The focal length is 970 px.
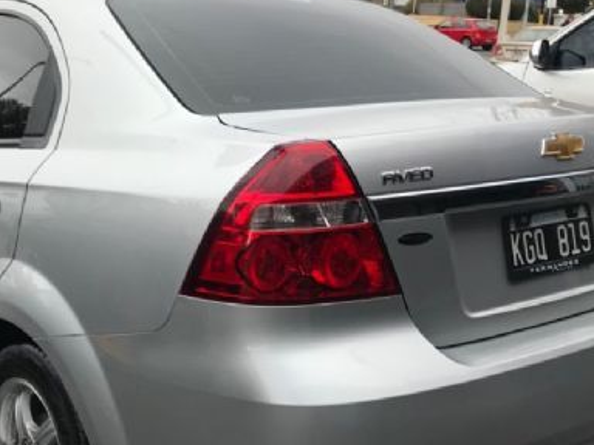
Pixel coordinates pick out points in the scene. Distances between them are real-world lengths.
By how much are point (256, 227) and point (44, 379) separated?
2.74 ft

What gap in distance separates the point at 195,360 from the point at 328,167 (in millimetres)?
528

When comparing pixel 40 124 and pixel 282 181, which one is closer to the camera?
pixel 282 181

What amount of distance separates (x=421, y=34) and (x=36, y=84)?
142 centimetres

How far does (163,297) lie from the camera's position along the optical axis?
2233mm

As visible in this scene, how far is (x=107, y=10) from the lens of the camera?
290cm

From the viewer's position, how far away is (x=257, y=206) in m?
2.15

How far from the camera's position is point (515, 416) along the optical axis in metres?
2.34

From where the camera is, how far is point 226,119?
247 cm

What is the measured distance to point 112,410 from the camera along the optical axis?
2.36 m

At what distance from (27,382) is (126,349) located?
514 millimetres

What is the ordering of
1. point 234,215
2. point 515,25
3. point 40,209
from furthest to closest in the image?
1. point 515,25
2. point 40,209
3. point 234,215

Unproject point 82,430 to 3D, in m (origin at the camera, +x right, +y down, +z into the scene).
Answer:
(-0.56, 0.54, 2.47)

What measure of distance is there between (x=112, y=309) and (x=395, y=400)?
72 centimetres

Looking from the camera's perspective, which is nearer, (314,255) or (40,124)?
(314,255)

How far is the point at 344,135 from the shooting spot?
230 centimetres

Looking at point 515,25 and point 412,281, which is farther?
point 515,25

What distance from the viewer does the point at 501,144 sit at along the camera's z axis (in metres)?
2.46

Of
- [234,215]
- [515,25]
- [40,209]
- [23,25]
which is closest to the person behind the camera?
[234,215]

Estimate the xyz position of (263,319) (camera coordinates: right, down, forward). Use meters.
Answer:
(-0.07, 0.21, 2.12)

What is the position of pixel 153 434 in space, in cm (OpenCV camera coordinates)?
(-34, 51, 228)

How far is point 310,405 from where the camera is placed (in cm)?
205

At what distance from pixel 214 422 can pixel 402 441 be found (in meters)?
0.42
